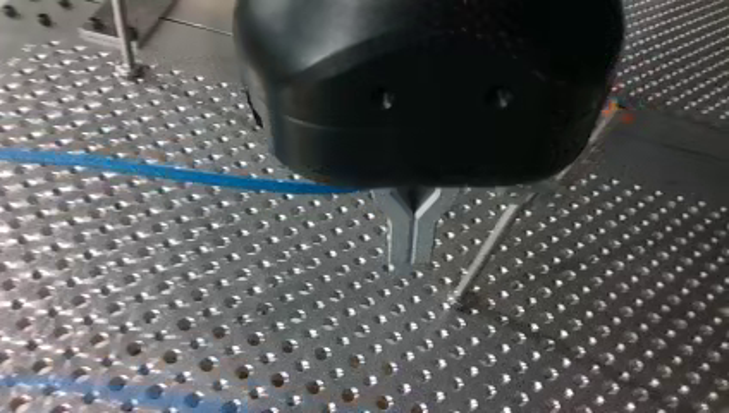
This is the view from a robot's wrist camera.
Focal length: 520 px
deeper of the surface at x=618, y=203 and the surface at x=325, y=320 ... The surface at x=618, y=203.
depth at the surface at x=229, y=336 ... 29.9cm.
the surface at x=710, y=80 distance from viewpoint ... 58.7cm.
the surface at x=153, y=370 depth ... 28.1cm.
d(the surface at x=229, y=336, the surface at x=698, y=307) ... 33.1cm.
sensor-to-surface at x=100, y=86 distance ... 40.5cm.
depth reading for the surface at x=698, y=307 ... 38.3cm.
